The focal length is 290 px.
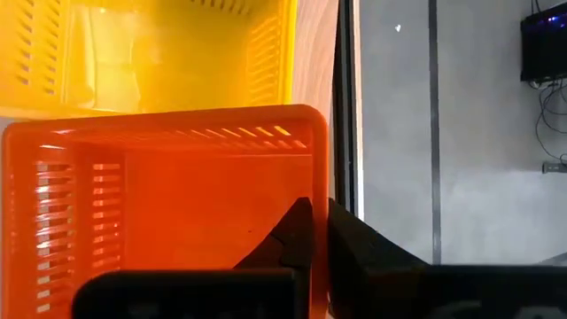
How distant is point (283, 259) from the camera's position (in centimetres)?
6.1

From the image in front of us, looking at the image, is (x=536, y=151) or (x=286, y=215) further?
(x=536, y=151)

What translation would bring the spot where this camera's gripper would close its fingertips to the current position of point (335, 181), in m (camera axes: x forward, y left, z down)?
(0.225, -0.045, 0.005)

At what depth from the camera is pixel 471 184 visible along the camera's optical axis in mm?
1857

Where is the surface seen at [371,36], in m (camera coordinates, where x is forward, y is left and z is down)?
(1.471, -0.432, -0.640)

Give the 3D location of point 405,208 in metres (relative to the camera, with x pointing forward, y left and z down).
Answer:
(1.588, -0.653, 0.264)

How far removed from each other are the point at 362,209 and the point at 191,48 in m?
0.260

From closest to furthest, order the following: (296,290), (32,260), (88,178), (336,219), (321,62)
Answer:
(296,290), (336,219), (32,260), (88,178), (321,62)

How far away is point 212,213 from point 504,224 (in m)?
2.499

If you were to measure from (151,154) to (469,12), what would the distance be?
2273 mm

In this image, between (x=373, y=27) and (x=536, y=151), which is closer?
(x=373, y=27)

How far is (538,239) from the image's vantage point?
2.227 m

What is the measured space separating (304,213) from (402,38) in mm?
1748

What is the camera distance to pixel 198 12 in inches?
9.72

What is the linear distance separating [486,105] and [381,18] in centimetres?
101.2

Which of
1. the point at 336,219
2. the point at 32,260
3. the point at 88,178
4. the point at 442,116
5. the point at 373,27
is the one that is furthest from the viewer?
the point at 442,116

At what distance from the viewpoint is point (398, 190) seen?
5.126ft

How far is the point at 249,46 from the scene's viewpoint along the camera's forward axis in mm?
258

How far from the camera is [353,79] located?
34.0cm

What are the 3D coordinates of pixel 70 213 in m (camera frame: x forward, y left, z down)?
(0.139, 0.107, 0.026)

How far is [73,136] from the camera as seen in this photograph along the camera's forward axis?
0.407 ft

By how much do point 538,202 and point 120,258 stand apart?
9.543 ft

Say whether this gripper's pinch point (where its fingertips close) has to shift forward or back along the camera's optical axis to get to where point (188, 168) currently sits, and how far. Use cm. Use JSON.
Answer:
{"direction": "forward", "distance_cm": 5.5}

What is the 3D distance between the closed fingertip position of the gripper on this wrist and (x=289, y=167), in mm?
50

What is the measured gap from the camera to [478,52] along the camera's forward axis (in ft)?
6.131

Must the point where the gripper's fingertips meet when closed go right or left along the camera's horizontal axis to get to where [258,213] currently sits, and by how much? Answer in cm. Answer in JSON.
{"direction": "left", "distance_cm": 2.7}

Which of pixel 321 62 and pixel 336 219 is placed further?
pixel 321 62
